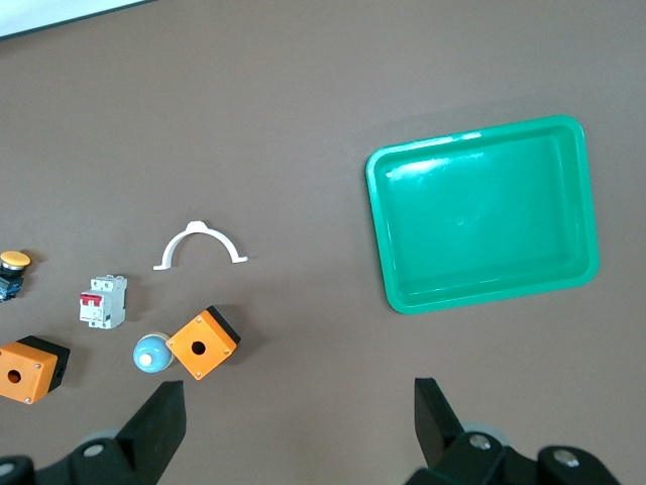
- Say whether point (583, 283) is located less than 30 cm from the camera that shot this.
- Nope.
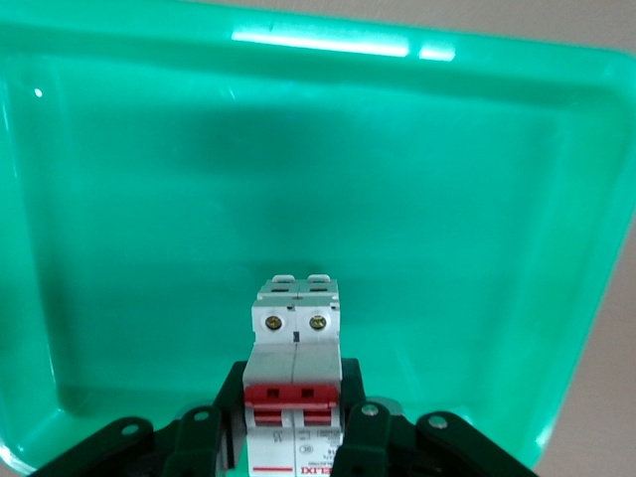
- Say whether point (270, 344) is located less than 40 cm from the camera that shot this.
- Yep.
